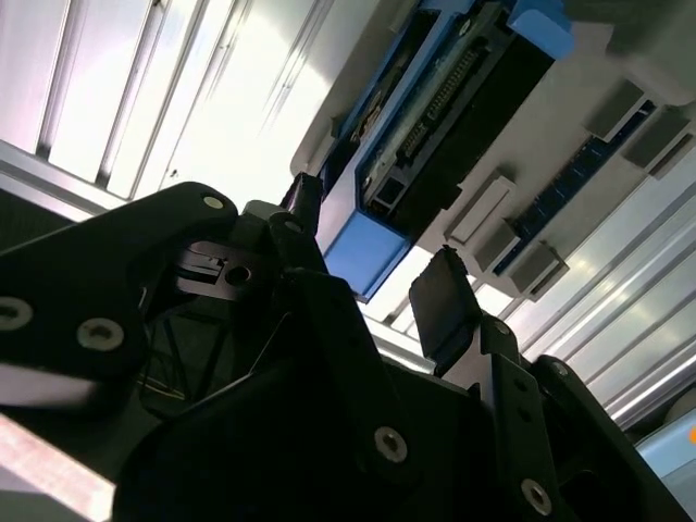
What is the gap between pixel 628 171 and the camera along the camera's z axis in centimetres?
28.7

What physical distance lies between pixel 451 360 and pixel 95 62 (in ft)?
0.90

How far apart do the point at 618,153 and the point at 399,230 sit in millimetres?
219

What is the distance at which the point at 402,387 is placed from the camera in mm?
86

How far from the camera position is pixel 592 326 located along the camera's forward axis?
1.201 feet

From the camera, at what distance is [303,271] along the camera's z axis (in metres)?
0.09

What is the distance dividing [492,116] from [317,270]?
2.73 inches

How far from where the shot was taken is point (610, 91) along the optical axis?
0.26 m

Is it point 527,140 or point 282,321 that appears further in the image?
point 527,140

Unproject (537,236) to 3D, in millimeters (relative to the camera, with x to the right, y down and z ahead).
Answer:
(126, -15, 283)

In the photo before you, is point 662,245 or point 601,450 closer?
point 601,450

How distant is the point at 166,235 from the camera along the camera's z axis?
8.6 centimetres

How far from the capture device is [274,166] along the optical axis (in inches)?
11.59

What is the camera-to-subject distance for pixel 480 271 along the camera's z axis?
324 millimetres

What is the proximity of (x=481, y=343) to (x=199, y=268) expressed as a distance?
0.07m

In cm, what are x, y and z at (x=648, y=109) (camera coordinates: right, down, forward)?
(17.2, -8.5, 24.3)

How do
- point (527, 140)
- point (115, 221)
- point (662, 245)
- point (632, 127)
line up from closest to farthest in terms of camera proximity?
point (115, 221), point (632, 127), point (527, 140), point (662, 245)

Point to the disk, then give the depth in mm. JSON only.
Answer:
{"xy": [457, 98], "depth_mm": 122}
